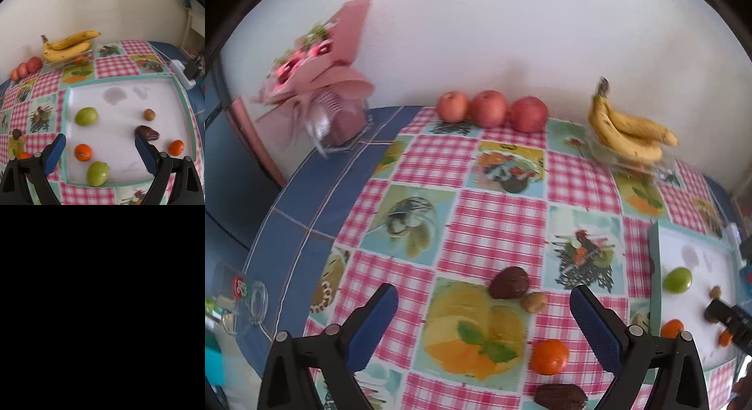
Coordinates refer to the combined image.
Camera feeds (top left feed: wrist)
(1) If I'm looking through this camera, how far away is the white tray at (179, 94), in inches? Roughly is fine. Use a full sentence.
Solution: The distance from the camera to the white tray at (179, 94) is 8 in.
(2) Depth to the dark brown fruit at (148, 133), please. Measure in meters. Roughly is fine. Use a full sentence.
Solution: The z-distance from the camera to the dark brown fruit at (148, 133) is 0.16 m.
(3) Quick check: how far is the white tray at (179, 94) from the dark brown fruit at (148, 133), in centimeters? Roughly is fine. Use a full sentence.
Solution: The direct distance between the white tray at (179, 94) and the dark brown fruit at (148, 133) works out to 15 cm.
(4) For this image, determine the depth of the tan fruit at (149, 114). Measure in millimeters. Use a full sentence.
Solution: Measured from the camera, the tan fruit at (149, 114) is 180 mm away.
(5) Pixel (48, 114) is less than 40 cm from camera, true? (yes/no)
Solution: yes
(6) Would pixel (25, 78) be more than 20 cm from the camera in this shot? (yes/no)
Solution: yes
